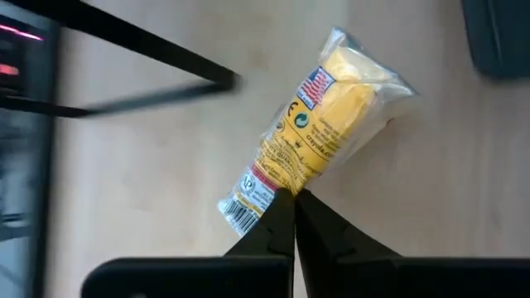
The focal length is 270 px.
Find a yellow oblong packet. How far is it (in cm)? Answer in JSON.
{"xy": [335, 112], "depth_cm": 9.2}
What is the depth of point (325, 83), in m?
0.096
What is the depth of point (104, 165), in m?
0.242
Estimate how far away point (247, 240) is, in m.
0.065
